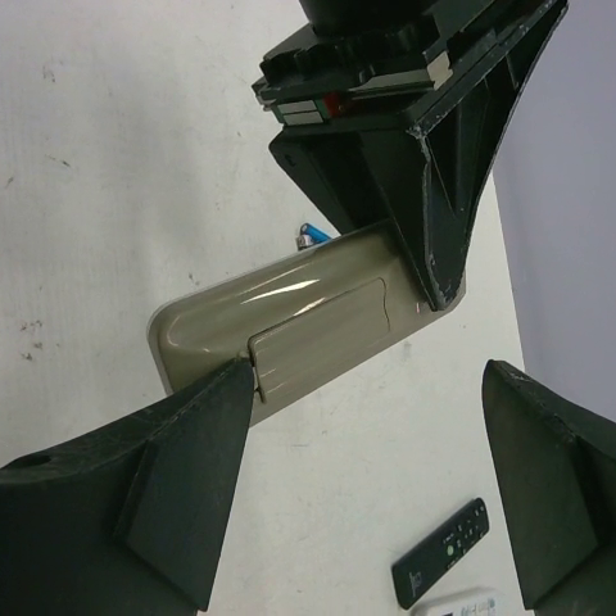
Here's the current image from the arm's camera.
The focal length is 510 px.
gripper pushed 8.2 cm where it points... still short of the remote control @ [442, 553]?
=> nope
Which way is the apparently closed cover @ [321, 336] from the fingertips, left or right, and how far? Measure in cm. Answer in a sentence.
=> The horizontal offset in the image from the tool tip to the apparently closed cover @ [321, 336] is 1.5 cm left.
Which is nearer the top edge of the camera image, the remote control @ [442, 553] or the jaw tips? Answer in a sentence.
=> The jaw tips are nearer the top of the camera image than the remote control @ [442, 553].
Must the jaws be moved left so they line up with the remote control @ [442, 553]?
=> nope
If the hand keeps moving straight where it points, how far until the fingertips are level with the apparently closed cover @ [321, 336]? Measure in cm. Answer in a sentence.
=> Along the gripper's pointing direction, the apparently closed cover @ [321, 336] lies ahead of the fingertips by 1.6 cm.
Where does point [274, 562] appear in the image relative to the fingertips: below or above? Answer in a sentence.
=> In the image, point [274, 562] is below the fingertips.
